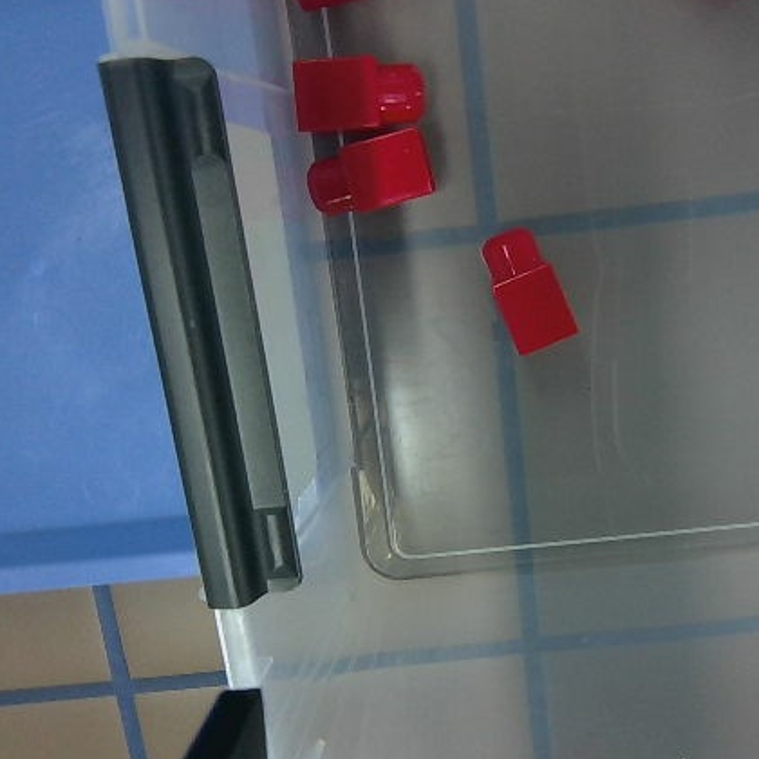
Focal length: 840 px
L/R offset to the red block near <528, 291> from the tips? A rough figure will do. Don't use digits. right by one inch
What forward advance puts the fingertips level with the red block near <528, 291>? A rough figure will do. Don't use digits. ten inches
